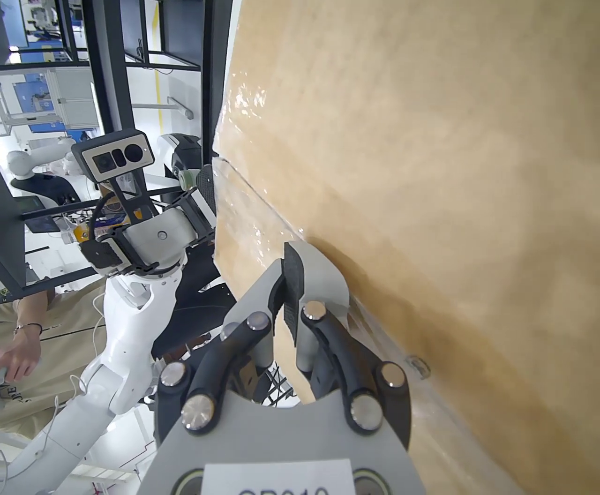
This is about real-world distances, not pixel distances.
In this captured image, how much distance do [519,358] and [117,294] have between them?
1.441 feet

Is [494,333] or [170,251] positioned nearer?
[494,333]

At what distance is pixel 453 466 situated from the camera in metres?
0.10

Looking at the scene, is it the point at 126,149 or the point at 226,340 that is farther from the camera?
the point at 126,149

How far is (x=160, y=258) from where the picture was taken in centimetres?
20.9

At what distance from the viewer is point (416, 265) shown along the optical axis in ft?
0.28

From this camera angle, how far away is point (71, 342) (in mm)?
632

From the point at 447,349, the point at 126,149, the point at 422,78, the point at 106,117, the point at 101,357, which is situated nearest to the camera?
the point at 422,78

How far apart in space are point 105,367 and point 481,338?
21.88 inches

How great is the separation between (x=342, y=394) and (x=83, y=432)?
561 millimetres

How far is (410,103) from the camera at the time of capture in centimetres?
6.9

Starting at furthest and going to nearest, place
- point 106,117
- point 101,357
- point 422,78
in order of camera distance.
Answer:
point 106,117 → point 101,357 → point 422,78

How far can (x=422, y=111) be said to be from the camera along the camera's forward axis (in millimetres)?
67

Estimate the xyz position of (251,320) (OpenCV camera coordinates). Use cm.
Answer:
(-1.5, 2.7, 8.1)

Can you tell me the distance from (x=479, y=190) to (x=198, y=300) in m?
0.91

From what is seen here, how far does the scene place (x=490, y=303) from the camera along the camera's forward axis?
70mm

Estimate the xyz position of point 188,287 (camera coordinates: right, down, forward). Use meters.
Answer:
(-0.384, 0.156, 0.821)

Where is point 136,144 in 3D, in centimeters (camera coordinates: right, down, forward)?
(-15.7, -10.0, 21.6)

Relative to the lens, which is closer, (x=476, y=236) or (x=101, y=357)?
(x=476, y=236)

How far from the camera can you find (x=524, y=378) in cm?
6.7

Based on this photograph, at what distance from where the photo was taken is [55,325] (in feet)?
2.09

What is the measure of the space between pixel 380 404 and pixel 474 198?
0.214 ft
